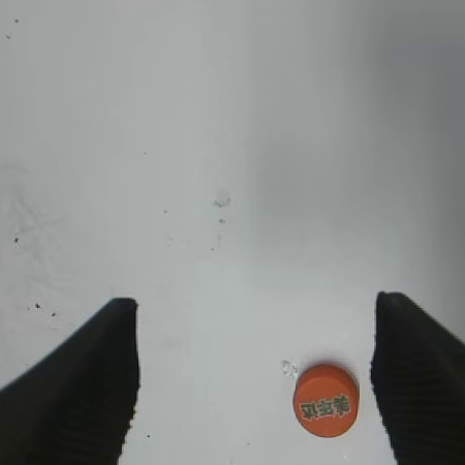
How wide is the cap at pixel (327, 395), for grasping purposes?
To grasp the cap at pixel (327, 395), the gripper must open about 28 mm.
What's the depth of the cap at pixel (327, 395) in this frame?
The cap at pixel (327, 395) lies at roughly 224 mm from the camera.
